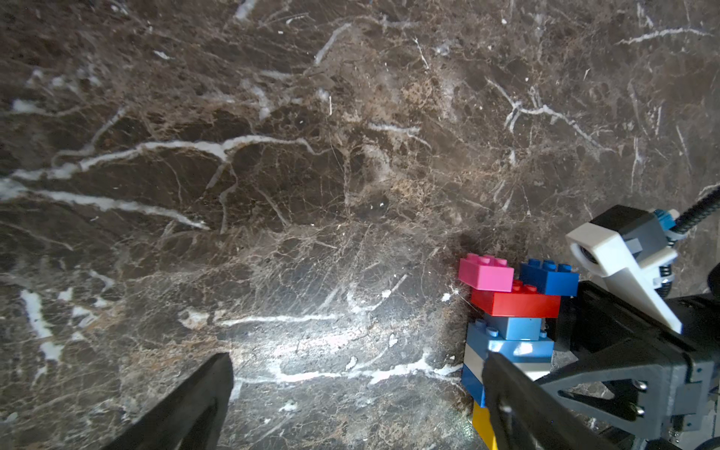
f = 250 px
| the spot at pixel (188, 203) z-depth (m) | 0.16 |
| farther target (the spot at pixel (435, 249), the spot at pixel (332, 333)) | spot at pixel (435, 249) |
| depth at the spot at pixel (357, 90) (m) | 0.19 |
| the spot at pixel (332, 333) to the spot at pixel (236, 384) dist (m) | 0.07 |
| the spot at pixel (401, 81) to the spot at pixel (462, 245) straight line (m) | 0.15 |
